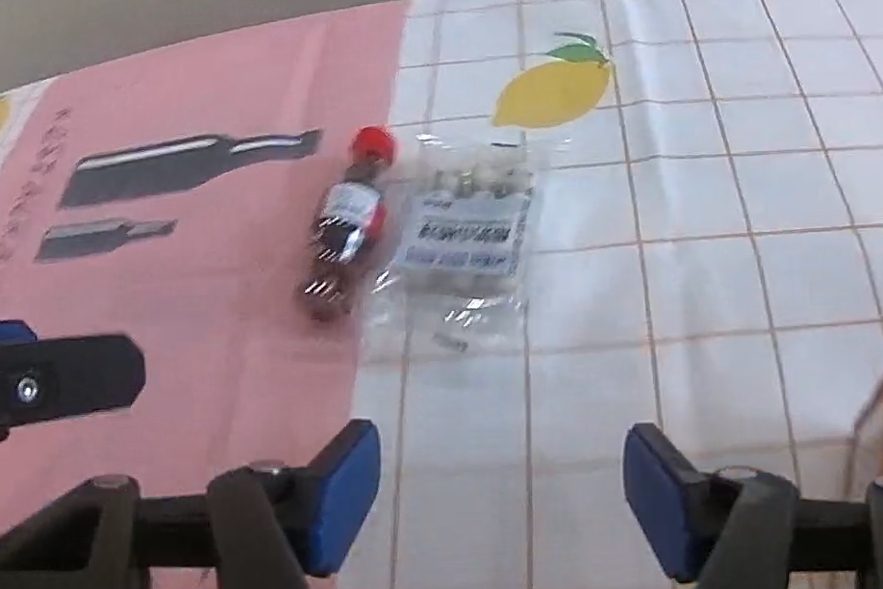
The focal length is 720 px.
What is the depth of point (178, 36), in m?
0.468
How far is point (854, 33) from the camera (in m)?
0.366
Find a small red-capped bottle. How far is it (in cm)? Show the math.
Position in the image: (352, 215)
Edges: (319, 211), (380, 236)
Span in pixels = sqrt((380 - 319)^2 + (236 - 211)^2) = 66 px
Real span: about 2.9 cm
Depth = focal length * real span / span in pixels = 720 * 2.9 / 66 = 31.6 cm
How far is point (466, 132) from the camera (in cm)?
35.6
